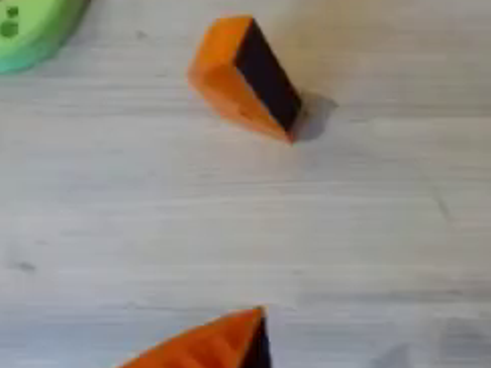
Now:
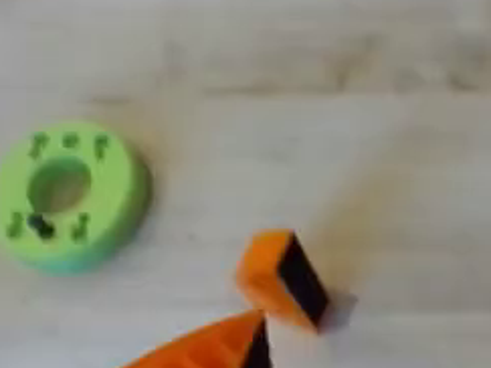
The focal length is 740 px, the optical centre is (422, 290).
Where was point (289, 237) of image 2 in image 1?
[249, 26]
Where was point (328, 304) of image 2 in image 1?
[300, 108]
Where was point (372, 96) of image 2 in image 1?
out of view
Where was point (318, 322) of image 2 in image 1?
[290, 129]
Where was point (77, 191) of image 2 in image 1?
out of view
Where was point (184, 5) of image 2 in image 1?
out of view
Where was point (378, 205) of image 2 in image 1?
out of view
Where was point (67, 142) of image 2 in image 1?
out of view
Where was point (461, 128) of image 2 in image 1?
out of view
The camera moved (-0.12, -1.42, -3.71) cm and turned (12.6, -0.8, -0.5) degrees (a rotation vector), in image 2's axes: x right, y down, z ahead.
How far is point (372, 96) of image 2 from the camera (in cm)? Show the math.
In image 1: out of view, so can't triangulate
Estimated depth: about 45.1 cm
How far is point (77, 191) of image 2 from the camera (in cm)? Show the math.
In image 1: out of view, so can't triangulate
Estimated depth: about 43.9 cm
